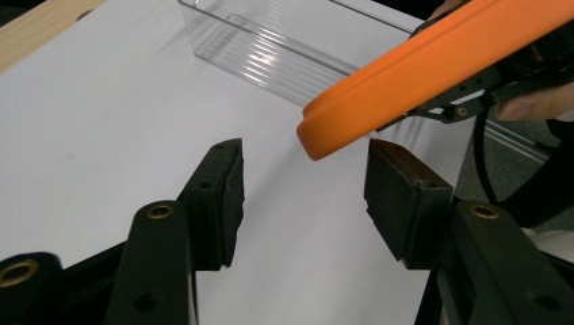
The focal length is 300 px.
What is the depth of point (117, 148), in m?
0.30
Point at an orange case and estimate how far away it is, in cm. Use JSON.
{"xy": [493, 26], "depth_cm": 6.6}
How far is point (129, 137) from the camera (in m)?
0.31
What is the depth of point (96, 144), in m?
0.30
